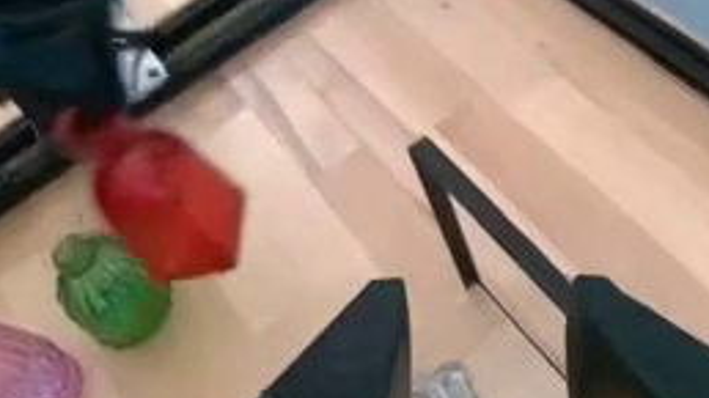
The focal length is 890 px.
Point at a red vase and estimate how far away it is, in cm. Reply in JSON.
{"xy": [166, 196], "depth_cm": 43.4}
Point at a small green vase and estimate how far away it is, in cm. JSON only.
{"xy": [111, 295], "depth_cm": 58.3}
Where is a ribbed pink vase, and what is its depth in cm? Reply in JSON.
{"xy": [9, 374], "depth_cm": 55.7}
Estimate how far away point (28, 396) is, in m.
0.57
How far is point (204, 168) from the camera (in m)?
0.46
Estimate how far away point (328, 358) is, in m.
0.08
